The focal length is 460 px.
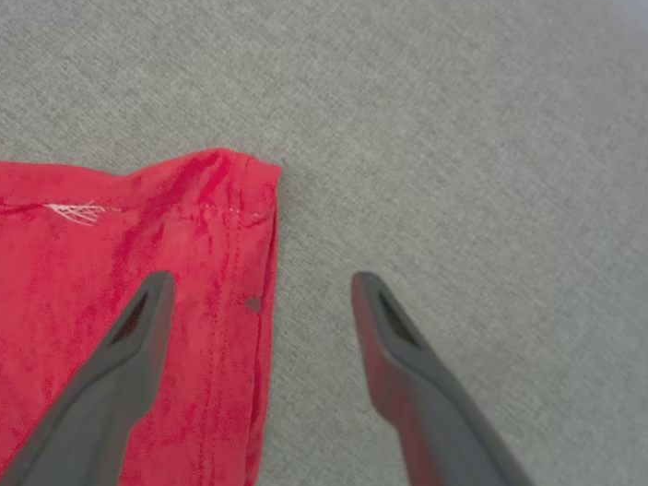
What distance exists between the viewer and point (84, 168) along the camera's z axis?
163mm

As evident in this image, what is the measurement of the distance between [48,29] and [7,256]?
0.092 metres

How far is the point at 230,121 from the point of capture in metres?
0.182

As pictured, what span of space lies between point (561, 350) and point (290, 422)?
0.127 m

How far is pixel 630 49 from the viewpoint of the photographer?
0.260 metres

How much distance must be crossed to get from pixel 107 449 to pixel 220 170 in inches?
4.96

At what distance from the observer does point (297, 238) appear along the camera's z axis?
0.185 metres

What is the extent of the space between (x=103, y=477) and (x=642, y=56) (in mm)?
314

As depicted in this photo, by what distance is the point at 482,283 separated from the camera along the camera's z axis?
207mm

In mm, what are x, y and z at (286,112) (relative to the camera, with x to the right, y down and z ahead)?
(-16, -55, 190)

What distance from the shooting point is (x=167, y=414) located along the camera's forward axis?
161 millimetres

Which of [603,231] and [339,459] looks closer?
[339,459]

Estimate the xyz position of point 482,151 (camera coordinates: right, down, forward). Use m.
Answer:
(0.070, -0.041, 0.215)

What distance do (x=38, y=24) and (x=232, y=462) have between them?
0.190 meters

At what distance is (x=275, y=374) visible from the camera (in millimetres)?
177

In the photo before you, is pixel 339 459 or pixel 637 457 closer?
pixel 339 459

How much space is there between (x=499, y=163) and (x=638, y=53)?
118 millimetres

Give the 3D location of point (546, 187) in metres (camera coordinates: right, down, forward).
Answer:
(0.101, -0.025, 0.224)

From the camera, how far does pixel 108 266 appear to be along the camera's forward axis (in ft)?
0.528

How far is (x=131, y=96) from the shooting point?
0.564 ft

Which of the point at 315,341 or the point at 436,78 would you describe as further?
the point at 436,78
